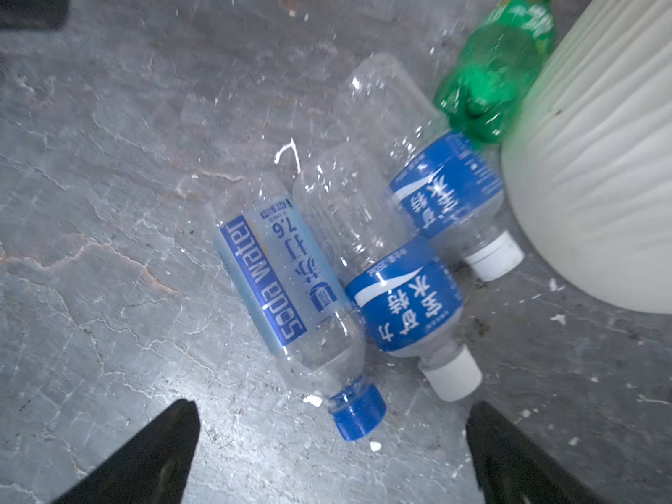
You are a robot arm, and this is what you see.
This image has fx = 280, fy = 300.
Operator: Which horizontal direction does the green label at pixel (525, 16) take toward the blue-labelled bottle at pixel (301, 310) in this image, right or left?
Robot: left
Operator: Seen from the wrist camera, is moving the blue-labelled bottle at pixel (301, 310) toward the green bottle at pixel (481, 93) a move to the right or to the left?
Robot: right
